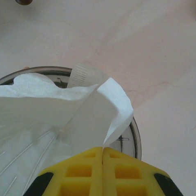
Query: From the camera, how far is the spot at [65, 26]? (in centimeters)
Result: 24.5 cm
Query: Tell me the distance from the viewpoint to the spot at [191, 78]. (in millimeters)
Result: 278 mm
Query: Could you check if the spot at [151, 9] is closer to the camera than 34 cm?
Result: yes
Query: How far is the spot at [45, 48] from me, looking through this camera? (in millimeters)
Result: 243 mm
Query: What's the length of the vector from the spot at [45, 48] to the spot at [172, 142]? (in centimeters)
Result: 26.5 cm
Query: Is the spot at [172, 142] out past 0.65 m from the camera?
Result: no
